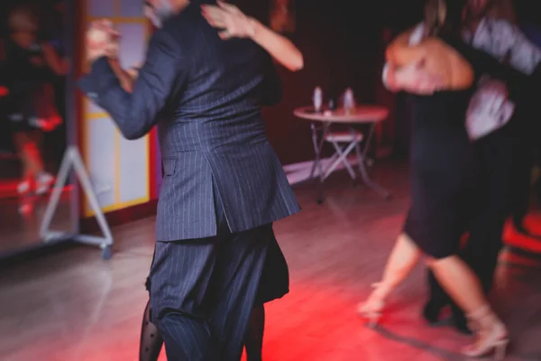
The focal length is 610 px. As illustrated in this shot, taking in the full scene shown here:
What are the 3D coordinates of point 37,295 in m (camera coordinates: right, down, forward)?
(-1.32, 0.65, 3.43)

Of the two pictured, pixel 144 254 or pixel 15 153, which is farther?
pixel 15 153

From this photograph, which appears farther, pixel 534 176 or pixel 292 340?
pixel 534 176

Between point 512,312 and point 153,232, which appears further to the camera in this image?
point 153,232

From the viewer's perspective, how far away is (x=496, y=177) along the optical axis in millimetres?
3057

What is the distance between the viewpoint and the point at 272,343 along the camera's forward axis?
2943 millimetres

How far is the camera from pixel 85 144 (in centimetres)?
444

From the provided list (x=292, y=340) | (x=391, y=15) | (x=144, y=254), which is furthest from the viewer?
(x=391, y=15)

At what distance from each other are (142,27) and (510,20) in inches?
114

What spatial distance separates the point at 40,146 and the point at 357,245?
2.67 metres

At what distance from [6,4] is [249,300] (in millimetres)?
3261

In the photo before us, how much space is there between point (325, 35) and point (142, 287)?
4.95 metres

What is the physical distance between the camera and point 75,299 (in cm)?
340

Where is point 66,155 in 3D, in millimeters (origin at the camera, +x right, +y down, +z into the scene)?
(-1373, -167, 4070)

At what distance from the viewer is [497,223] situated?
3123 millimetres

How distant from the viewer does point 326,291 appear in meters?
3.64

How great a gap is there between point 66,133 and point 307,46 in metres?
3.76

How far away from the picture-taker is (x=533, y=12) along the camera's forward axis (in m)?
6.39

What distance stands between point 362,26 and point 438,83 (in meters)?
5.88

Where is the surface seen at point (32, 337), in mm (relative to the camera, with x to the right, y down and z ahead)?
(-1143, 757, 2914)

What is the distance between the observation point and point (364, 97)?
27.9 feet

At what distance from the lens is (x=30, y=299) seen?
11.1 feet

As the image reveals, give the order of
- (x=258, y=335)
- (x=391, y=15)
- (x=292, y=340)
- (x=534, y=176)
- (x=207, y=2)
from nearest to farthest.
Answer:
(x=207, y=2) < (x=258, y=335) < (x=292, y=340) < (x=534, y=176) < (x=391, y=15)
